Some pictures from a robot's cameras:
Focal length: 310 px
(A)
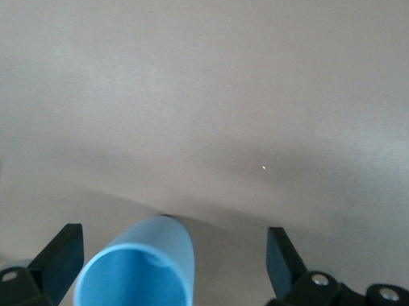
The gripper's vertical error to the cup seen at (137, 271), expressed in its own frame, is 8 cm down.
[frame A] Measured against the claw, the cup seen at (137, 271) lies left.
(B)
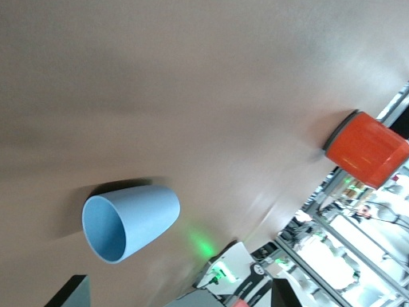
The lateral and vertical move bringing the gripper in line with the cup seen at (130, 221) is 7 cm to the left and 0 cm up.
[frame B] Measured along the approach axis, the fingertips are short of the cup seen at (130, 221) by 17 cm.
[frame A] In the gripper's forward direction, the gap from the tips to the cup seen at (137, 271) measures 11 cm.
